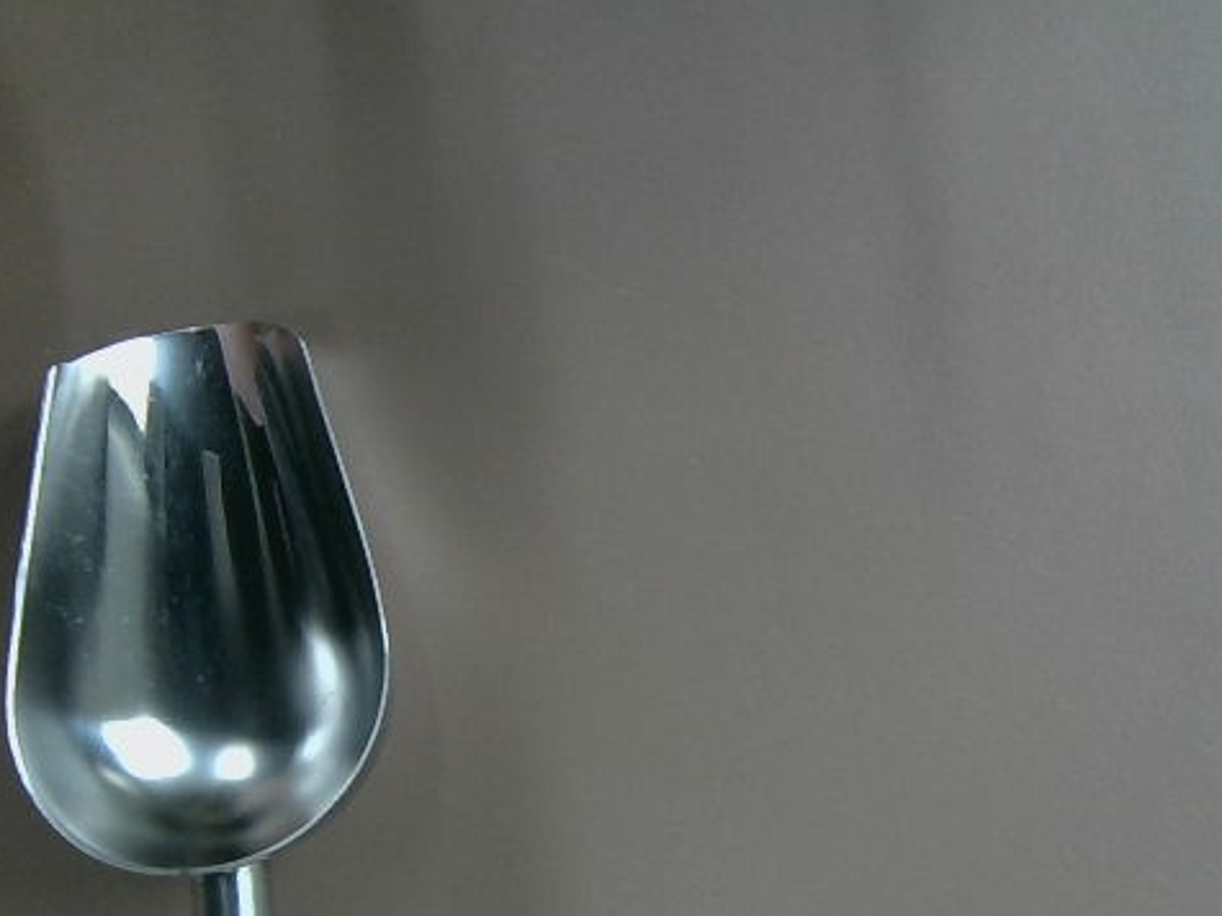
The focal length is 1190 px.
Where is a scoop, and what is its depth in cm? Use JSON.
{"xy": [194, 611], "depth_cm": 31.8}
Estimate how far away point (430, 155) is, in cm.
33.6
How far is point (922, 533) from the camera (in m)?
0.342
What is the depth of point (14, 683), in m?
0.303
